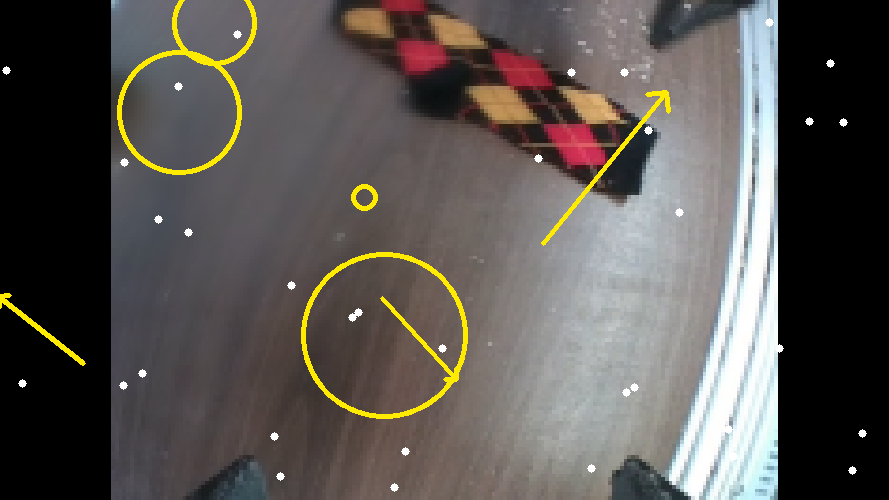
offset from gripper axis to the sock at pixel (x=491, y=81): right: 4.0 centimeters, up: 9.8 centimeters
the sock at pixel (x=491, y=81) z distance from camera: 29.2 centimeters
